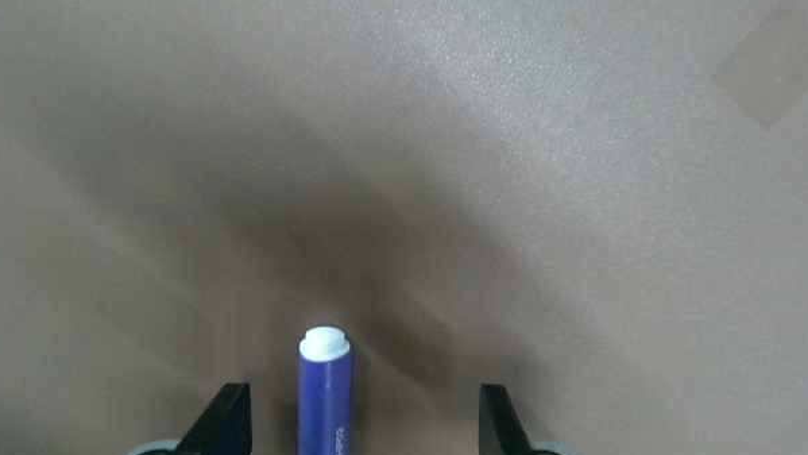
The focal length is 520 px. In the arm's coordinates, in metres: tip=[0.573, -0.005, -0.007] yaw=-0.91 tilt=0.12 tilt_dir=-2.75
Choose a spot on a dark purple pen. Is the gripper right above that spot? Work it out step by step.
Dark purple pen: pixel (325, 434)
Spot straight below the gripper: (363, 407)
Offset right in the image ≈ -0.010 m
Offset up in the image ≈ 0.000 m
Image right, in the arm's axes = (cos(yaw), sin(yaw)) = (cos(-0.91), sin(-0.91)) = (0.614, -0.790)
Image up, in the arm's axes = (-sin(yaw), cos(yaw)) = (0.790, 0.614)
Move = offset right · image right + offset up · image up = -0.010 · (0.614, -0.790) + 0.000 · (0.790, 0.614) = (-0.006, 0.008) m
Target = tip + move = (0.573, -0.005) + (-0.006, 0.008) = (0.567, 0.003) m
Distance to move = √((-0.006)² + 0.008²) = 0.010 m
Lined up (within 0.02 m)? 0.010 < 0.02, so yes
